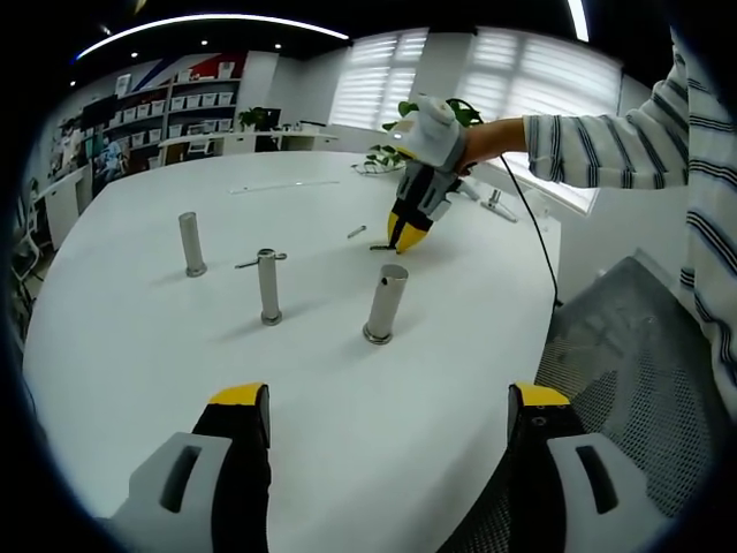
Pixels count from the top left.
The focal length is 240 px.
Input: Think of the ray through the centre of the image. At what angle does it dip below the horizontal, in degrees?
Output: 34
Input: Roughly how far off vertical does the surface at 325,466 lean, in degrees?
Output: 90
